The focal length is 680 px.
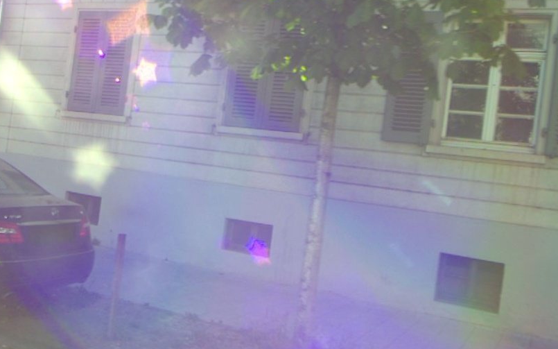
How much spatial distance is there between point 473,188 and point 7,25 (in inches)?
330

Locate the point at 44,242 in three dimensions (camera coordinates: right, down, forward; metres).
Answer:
(-2.10, 0.59, 5.90)

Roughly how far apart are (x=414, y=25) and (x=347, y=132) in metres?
5.33

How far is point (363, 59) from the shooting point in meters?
5.23

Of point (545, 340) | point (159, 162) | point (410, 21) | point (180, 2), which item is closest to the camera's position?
point (410, 21)

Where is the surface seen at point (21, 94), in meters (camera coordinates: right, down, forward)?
(-4.62, -1.40, 11.75)

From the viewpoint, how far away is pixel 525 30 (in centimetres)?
450

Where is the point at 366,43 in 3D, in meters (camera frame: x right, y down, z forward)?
(0.66, -0.98, 5.49)

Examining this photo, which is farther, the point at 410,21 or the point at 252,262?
the point at 252,262

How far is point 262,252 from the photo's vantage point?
1012 cm

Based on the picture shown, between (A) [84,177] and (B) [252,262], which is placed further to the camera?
(A) [84,177]

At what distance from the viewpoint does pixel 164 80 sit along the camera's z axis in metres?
10.7

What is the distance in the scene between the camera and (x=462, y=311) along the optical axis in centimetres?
896

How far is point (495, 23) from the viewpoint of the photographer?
14.7 ft

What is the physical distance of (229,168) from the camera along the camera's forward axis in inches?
403

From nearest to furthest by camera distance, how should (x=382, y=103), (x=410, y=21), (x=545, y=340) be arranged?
1. (x=410, y=21)
2. (x=545, y=340)
3. (x=382, y=103)

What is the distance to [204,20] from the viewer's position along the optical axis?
5543mm

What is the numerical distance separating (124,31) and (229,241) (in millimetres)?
3778

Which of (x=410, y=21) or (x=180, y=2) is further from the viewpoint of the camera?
(x=180, y=2)

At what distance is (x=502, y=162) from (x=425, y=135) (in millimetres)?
947

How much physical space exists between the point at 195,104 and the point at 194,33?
15.6 ft

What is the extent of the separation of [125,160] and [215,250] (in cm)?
215

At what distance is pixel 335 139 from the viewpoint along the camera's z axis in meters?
5.51
